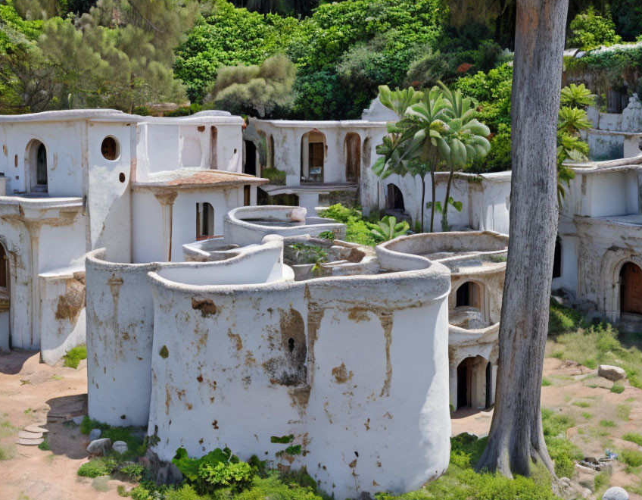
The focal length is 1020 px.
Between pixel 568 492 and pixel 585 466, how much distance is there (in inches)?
54.7

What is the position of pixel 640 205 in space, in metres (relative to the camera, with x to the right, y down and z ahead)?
(9.87, -1.37, 31.52)

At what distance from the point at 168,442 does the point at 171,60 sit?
1004 inches

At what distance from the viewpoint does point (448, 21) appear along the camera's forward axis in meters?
42.1

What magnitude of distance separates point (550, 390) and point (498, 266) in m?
3.45

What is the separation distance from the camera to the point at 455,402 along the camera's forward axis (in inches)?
958

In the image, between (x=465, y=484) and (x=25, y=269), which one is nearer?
(x=465, y=484)

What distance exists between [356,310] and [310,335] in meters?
1.08

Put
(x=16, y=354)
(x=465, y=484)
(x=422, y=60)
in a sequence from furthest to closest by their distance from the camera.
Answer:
(x=422, y=60) → (x=16, y=354) → (x=465, y=484)

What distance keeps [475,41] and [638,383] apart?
19.7m

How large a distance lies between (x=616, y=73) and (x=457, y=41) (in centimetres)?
674

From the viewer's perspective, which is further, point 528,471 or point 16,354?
point 16,354

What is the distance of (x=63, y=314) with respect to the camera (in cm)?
2818

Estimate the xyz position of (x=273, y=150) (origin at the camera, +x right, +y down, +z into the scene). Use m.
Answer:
(-1.71, -3.61, 36.94)

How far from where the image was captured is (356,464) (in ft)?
62.4

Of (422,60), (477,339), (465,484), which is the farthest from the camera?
(422,60)

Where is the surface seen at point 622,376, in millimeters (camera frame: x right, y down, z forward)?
(7788, 3254, 26309)

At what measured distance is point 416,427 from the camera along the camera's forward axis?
19.1 metres

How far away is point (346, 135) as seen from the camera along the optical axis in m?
36.8

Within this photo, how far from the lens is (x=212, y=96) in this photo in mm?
40936

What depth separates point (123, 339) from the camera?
2205 centimetres

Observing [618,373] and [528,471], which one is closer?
[528,471]

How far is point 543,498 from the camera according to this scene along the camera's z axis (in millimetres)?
19125
